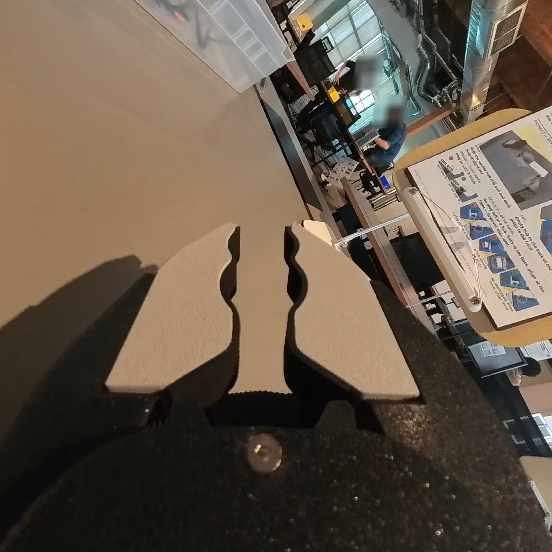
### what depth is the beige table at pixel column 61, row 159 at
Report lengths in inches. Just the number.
5.9

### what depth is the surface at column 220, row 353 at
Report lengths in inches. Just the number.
2.8

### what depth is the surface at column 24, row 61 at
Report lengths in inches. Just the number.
5.9

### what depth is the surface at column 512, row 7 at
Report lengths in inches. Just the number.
122.4

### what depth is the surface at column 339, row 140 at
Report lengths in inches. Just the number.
172.0

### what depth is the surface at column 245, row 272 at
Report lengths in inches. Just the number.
10.4

